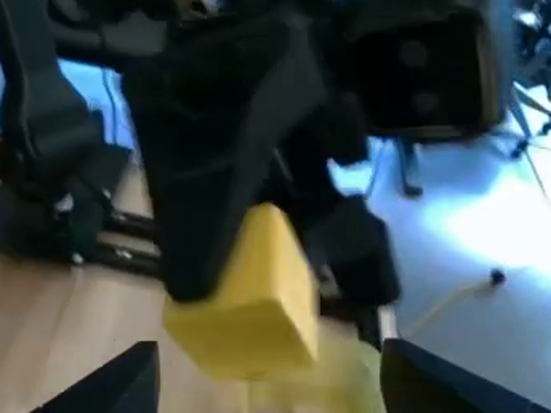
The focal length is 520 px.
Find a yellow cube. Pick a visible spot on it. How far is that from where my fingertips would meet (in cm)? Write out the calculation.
Where the fingertips would meet: at (276, 360), depth ≈ 10.9 cm
Yellow cube: at (244, 332), depth ≈ 12.4 cm
Forward = object depth − fingertip depth = 12.4 − 10.9 = 1.5 cm
Right of the fingertips ≈ -0.6 cm
Down from the fingertips ≈ -0.4 cm
Straight-line distance = √(forward² + right² + down²) = √(1.5² + (-0.6)² + (-0.4)²) = 1.7 cm
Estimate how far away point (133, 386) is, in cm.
8.4
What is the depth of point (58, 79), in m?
0.448
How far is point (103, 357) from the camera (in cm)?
49.0
